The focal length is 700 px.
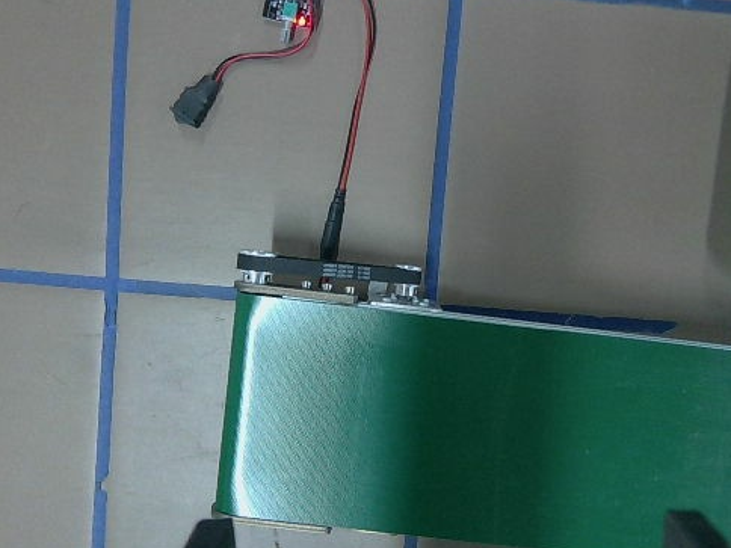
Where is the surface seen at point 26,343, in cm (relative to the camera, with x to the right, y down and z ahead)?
(-25.6, 5.3, 53.8)

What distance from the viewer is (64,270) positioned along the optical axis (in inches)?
20.99

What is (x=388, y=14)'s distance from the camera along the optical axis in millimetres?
511

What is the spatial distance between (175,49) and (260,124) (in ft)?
0.268

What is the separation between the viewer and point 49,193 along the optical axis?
529 mm

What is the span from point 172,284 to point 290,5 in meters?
0.222

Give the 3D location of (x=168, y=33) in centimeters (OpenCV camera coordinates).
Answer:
(-14.4, -17.5, 51.7)

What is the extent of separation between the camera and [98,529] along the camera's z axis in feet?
1.796

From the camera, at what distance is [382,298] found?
47.8 cm

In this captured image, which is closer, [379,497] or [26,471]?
[379,497]

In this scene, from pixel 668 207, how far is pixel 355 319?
252 millimetres

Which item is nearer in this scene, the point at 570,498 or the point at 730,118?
the point at 570,498

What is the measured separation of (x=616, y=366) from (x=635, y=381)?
16 mm

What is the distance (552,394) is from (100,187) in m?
0.357

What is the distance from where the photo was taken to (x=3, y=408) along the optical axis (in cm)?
54.3

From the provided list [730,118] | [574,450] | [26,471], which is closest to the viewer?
[574,450]

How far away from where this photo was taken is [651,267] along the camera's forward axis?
51.8 centimetres

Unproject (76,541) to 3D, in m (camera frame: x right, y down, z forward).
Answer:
(-0.224, 0.208, 0.549)

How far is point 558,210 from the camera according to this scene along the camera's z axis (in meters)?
0.518

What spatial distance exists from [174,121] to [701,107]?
38.8cm

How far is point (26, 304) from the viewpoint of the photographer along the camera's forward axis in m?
0.536

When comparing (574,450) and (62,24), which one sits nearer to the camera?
(574,450)

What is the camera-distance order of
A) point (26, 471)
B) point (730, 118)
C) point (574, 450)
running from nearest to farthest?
point (574, 450), point (730, 118), point (26, 471)
